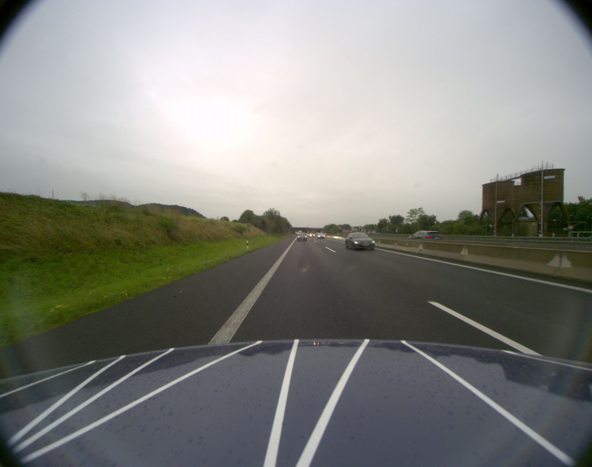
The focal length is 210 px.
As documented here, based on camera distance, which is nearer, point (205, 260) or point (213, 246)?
point (205, 260)

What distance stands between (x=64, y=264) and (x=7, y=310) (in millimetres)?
3016

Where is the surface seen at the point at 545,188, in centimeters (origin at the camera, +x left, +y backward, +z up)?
(-5372, -4502, 1031)

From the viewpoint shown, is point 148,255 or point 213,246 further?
point 213,246

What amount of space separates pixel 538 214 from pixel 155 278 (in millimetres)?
69553

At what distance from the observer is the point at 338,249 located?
18.9 m

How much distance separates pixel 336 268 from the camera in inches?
379

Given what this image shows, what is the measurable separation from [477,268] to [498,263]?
2.30 ft

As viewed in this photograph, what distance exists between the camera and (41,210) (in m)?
9.18

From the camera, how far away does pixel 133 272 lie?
9025 mm

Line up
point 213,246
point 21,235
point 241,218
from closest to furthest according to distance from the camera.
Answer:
point 21,235, point 213,246, point 241,218

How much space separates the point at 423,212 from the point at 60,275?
91.2 meters

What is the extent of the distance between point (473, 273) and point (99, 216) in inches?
708

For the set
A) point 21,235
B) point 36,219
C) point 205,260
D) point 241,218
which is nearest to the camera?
point 21,235

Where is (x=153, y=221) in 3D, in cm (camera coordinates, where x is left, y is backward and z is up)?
(1039, -1508, 104)

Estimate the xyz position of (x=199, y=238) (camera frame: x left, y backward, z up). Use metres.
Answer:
(8.80, -18.83, -0.28)

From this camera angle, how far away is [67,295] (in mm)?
6247

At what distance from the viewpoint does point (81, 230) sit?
9.50 metres

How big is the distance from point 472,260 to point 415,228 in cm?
7887

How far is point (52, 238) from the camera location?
7.80m

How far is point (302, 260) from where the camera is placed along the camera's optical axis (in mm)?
12546

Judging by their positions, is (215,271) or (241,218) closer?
(215,271)

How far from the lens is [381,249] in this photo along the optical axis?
58.1 ft
